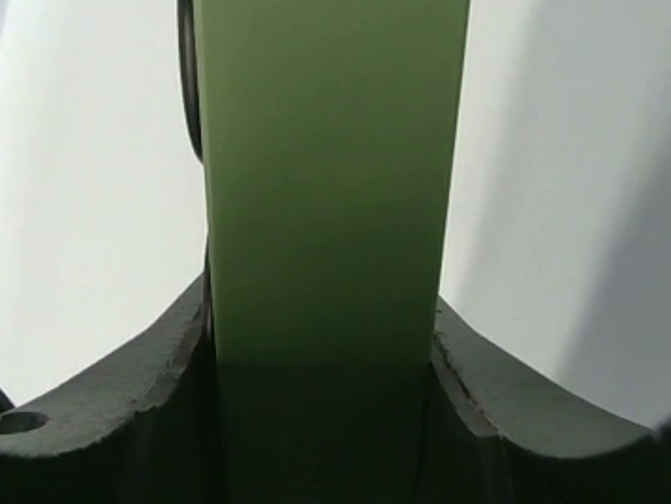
Seen from the camera, the surface at 519,425 lies at a depth of 7.9 cm.
Seen from the camera, the surface at 141,237 lies at a depth of 42.7 cm.
Seen from the camera, the surface at 91,219 lies at a depth of 46.3 cm.
Seen from the camera, the surface at 282,179 lies at a depth of 8.8 cm.
